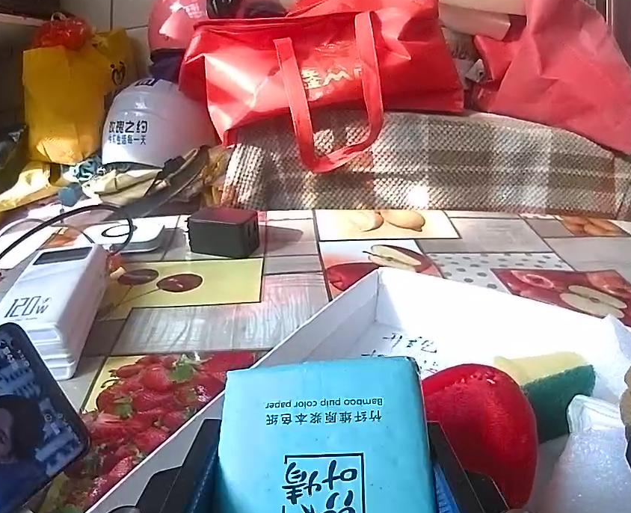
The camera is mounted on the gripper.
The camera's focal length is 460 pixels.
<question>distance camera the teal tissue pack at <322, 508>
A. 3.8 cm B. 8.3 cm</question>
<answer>B.</answer>
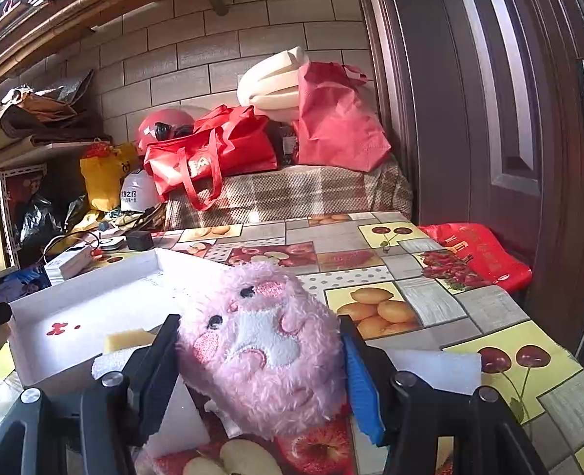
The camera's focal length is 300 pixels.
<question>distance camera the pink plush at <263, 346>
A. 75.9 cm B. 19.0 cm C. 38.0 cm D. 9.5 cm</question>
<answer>D.</answer>
